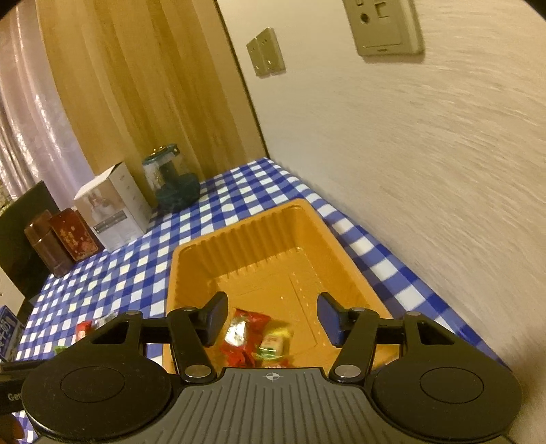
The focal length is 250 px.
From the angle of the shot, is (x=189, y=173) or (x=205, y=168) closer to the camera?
(x=189, y=173)

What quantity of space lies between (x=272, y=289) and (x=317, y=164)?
25.0 centimetres

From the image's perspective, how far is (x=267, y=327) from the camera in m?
0.29

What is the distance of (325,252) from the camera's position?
30.2 centimetres

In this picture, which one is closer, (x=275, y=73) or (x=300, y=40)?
(x=300, y=40)

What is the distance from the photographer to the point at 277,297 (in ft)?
1.09

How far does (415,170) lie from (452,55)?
0.419 ft

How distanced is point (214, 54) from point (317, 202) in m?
0.52

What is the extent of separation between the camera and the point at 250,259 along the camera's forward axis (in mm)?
398

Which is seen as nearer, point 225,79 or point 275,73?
point 275,73

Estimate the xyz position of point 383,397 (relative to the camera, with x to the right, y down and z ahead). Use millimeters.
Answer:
(25, 37, 46)

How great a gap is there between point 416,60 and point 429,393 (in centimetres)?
22.6

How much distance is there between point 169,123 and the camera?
63.3 centimetres

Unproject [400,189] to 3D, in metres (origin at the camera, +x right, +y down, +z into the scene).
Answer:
(0.146, -0.053, 0.263)

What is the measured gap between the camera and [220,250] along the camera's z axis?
38.6 cm

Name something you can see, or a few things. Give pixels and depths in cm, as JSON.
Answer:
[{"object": "yellow-green packet", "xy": [273, 345], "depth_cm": 26.2}, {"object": "orange tray", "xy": [239, 239], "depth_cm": 38.6}, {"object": "red packet", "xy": [242, 333], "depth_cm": 26.5}]

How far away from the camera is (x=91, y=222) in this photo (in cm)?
55.4

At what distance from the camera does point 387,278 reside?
30.0 cm
